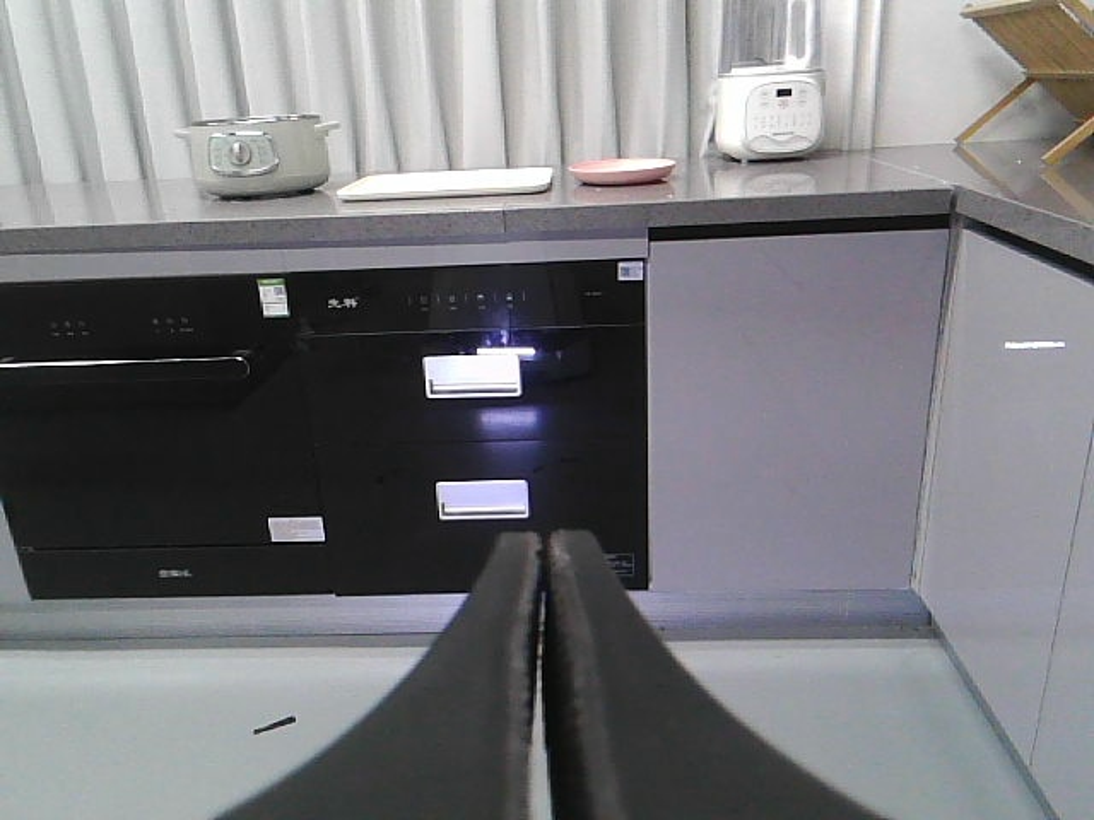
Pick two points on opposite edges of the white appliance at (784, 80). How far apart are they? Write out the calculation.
Actual size ~ 19.8 cm
Edges: (718, 80), (823, 80)
Size in the image = 823 - 718 = 105 px
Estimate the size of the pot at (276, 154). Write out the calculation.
Actual size ~ 23.8 cm
Edges: (192, 160), (327, 151)
Size in the image = sqrt((327 - 192)**2 + (160 - 151)**2) = 135 px
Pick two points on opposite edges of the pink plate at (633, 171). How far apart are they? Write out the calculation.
Actual size ~ 17.8 cm
Edges: (571, 171), (670, 171)
Size in the image = 670 - 571 = 99 px
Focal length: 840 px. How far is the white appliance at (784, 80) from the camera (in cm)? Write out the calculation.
Depth = focal length * actual size / size in the image = 840 * 19.8 / 105 = 158.4 cm
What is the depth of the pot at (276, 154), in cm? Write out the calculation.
Depth = focal length * actual size / size in the image = 840 * 23.8 / 135 = 148.1 cm
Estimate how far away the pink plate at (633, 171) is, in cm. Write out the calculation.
Depth = focal length * actual size / size in the image = 840 * 17.8 / 99 = 151.0 cm
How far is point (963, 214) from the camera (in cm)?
126.1
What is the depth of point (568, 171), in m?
1.72
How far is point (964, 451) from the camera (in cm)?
130.1
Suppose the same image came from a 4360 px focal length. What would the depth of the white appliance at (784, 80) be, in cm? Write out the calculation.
Depth = focal length * actual size / size in the image = 4360 * 19.8 / 105 = 822.2 cm
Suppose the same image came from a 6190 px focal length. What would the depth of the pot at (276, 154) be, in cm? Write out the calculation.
Depth = focal length * actual size / size in the image = 6190 * 23.8 / 135 = 1091.3 cm
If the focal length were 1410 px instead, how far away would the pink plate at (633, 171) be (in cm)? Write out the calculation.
Depth = focal length * actual size / size in the image = 1410 * 17.8 / 99 = 253.5 cm
